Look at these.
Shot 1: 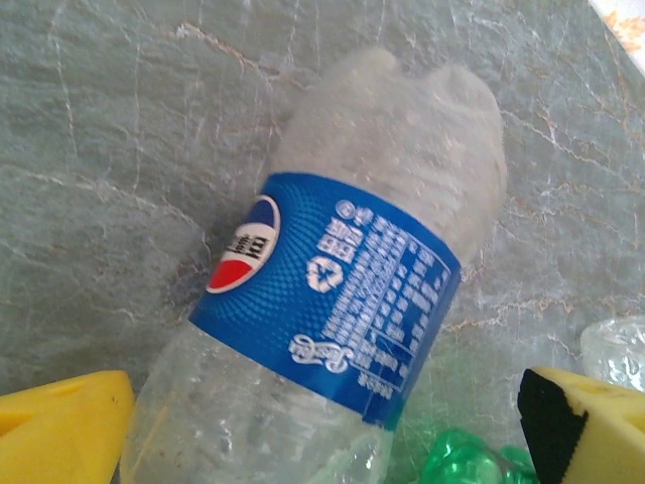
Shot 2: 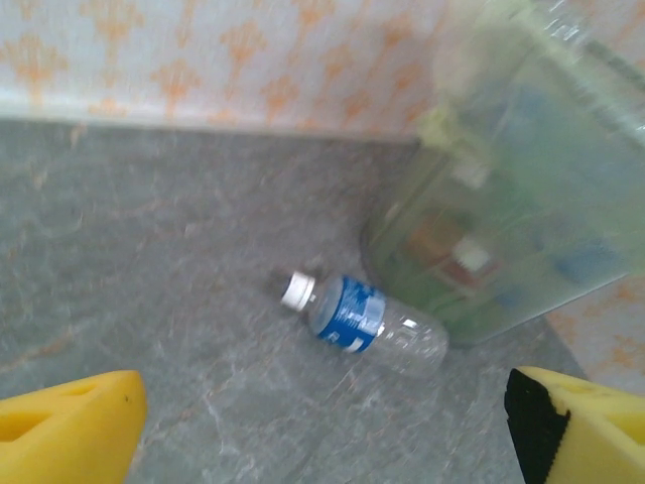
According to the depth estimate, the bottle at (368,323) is 35.2 cm from the camera.
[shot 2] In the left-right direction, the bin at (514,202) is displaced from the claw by 15.4 cm to the right.
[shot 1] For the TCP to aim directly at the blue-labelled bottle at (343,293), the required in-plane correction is 0.4 cm to the right and 2.9 cm up.
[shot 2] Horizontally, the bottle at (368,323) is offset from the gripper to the right.
